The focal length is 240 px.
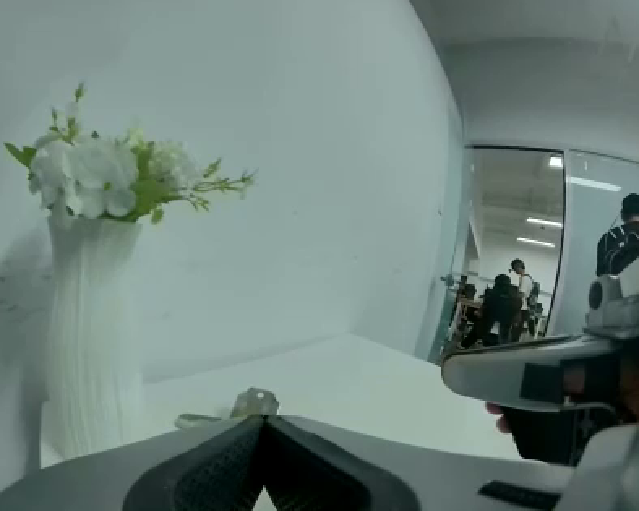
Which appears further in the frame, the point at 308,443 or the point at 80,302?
the point at 80,302

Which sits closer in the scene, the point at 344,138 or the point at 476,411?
the point at 476,411

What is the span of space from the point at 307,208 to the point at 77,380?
1.674ft

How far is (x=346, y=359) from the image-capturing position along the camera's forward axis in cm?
56.4

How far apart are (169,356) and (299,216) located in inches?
14.94

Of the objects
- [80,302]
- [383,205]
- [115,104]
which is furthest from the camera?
[383,205]

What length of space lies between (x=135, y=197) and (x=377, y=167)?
78.3cm

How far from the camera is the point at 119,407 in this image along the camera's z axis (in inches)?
5.33

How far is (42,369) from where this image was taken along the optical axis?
6.54 inches

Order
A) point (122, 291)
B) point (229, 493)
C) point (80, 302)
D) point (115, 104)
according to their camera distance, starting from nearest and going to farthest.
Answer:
point (229, 493)
point (80, 302)
point (122, 291)
point (115, 104)

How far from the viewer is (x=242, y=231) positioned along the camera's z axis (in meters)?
0.422

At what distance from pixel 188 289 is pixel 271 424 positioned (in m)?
0.323

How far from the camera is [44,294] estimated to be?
7.04 inches

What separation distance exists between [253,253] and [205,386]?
9.94 inches

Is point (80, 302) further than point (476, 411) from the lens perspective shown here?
No

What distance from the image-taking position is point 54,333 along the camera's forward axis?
4.31 inches

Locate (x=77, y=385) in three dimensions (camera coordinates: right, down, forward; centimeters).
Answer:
(-18.1, 9.5, 11.2)

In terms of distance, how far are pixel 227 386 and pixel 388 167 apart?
33.41 inches

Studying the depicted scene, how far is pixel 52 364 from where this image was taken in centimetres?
10.6

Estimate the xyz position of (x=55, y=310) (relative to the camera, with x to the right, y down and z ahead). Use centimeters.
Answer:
(-19.0, 3.3, 11.2)

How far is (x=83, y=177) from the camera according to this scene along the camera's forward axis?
0.100 m

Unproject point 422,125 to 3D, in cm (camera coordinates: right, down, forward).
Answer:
(52.3, -64.4, 118.4)

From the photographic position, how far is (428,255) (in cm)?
145.8
